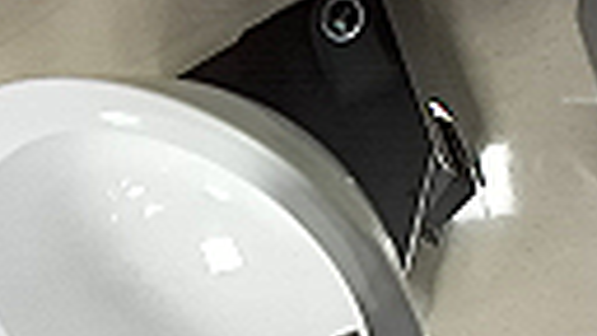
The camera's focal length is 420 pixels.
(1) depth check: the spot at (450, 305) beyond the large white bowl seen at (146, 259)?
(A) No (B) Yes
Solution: B
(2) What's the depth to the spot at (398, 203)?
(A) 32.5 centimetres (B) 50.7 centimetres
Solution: B
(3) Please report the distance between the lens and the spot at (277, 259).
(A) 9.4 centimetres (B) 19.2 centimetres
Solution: B
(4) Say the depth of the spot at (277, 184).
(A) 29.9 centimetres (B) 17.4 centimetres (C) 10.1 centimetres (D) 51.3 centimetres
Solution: B
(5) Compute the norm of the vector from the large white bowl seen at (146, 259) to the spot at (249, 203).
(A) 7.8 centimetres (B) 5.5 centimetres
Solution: B
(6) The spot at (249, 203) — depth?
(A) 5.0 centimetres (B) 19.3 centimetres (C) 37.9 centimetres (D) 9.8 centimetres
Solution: B
